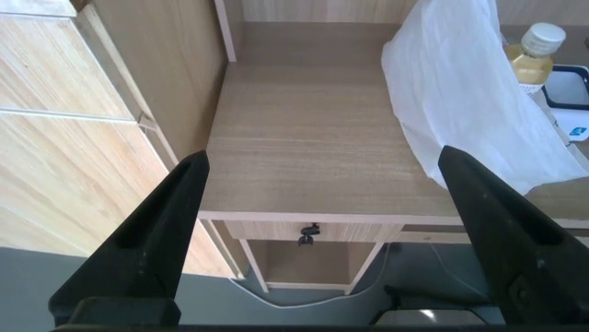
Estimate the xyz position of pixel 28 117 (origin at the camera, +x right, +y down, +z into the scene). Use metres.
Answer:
(-0.337, -0.071, 0.387)

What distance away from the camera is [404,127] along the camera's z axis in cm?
49.3

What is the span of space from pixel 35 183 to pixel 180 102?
34.2cm

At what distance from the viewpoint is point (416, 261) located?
109.9 centimetres

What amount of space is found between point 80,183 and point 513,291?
0.62 metres

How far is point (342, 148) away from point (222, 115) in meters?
0.21

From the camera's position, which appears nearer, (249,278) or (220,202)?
(220,202)

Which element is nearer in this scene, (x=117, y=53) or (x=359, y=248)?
(x=117, y=53)

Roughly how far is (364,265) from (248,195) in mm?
431

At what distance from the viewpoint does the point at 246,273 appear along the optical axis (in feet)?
3.44

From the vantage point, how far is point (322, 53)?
24.46 inches

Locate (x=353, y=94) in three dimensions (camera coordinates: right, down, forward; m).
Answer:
(0.110, -0.142, 0.553)

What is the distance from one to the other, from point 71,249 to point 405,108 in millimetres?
1028

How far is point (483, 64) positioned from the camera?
36.2cm

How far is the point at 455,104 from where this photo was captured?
39.5 cm

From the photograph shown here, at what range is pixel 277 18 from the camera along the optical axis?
67.3cm

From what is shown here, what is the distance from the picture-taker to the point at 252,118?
51.9cm

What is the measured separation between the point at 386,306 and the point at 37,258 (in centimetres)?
129.5

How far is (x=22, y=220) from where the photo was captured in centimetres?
76.2

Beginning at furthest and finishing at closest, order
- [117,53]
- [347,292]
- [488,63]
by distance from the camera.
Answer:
[347,292]
[488,63]
[117,53]

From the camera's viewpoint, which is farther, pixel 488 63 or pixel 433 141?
pixel 433 141

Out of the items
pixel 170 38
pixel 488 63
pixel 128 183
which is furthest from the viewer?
pixel 128 183

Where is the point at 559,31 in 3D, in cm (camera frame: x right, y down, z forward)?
(31.7, -16.9, 36.1)
